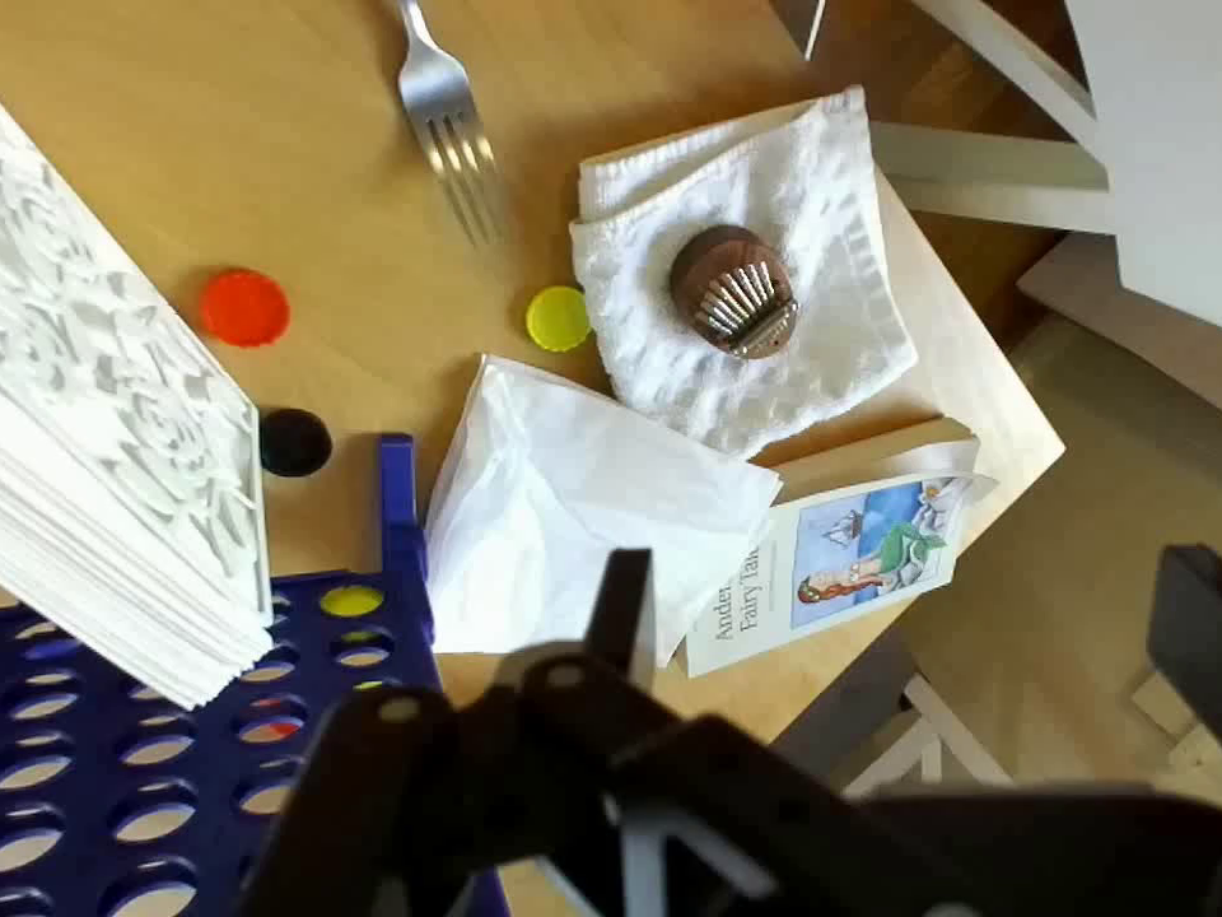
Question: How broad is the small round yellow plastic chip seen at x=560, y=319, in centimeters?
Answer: 3.0

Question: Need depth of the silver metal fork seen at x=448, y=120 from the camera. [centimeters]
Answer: 37.8

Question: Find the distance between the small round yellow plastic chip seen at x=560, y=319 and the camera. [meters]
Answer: 0.443

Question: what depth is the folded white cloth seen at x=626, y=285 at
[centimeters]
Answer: 42.8

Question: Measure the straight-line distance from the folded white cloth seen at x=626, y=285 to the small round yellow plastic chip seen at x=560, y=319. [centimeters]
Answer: 3.8

